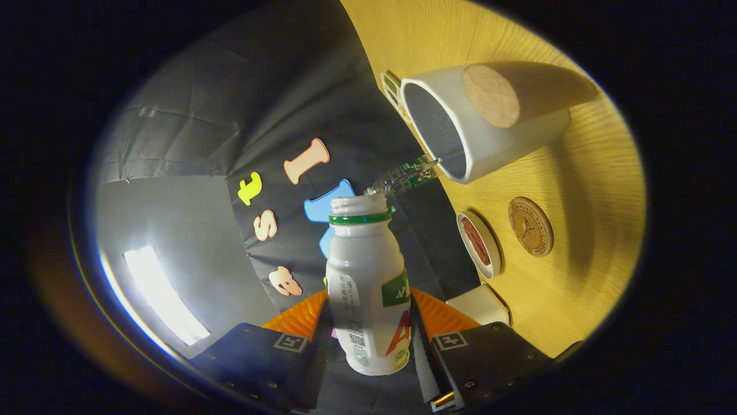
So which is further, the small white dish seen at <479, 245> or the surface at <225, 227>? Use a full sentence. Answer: As for the small white dish seen at <479, 245> and the surface at <225, 227>, the farther away is the surface at <225, 227>.
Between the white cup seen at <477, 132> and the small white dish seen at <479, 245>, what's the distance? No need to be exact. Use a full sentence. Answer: Going straight from the white cup seen at <477, 132> to the small white dish seen at <479, 245> covers 34 cm.
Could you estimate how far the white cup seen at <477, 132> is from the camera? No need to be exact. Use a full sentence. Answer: Seen from the camera, the white cup seen at <477, 132> lies at a depth of 7 cm.
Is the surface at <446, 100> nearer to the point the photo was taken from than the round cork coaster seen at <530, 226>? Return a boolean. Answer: true
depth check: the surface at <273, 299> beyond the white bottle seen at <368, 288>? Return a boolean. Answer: true
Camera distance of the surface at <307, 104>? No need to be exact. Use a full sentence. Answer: Relative to the camera, the surface at <307, 104> sits at a depth of 81 cm.
